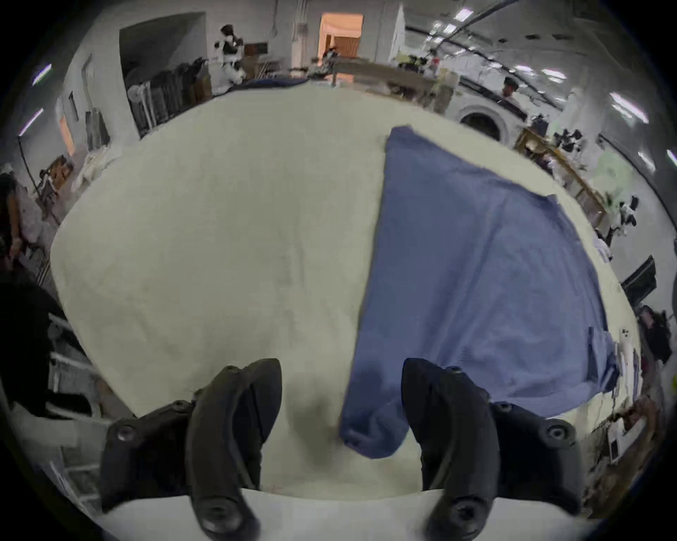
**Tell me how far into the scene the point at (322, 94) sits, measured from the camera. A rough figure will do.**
around 52 cm

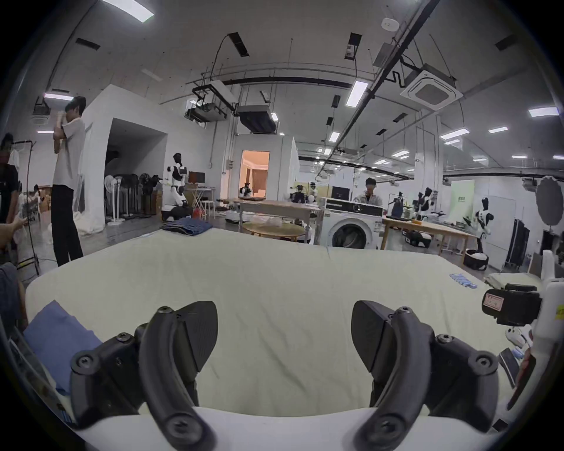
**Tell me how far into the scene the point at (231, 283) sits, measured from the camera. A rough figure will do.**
around 50 cm

